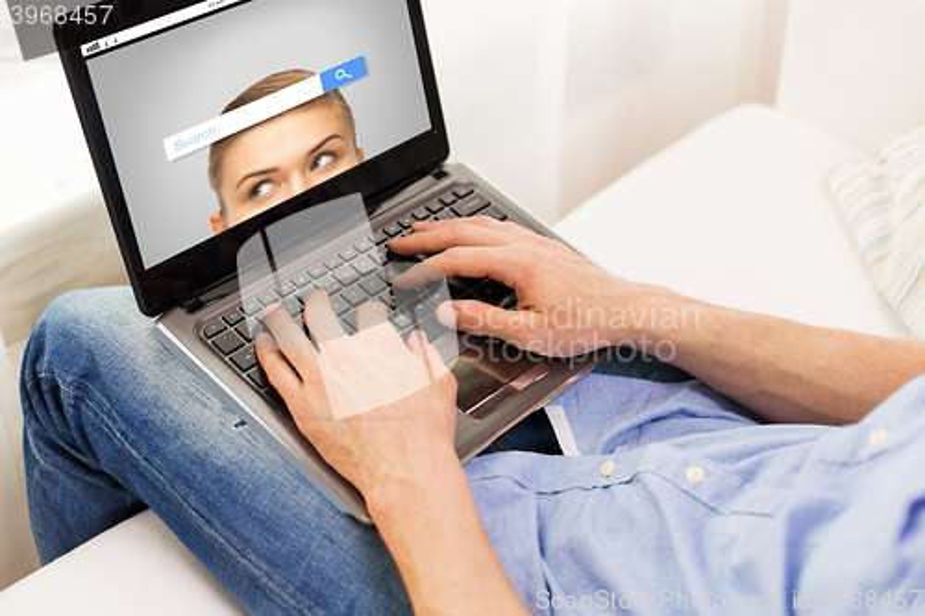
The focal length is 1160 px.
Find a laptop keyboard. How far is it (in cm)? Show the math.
Position in the image: (356, 289)
Opposite edges: (211, 348), (504, 219)
Size in the image = √((504 - 211)² + (348 - 219)²) = 320 px
Actual size ≈ 31.0 cm
Distance = focal length × actual size / size in the image = 1160 × 31.0 / 320 = 112.4 cm
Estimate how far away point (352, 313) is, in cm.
110.4
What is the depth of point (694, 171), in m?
1.551
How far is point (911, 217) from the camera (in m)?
1.359
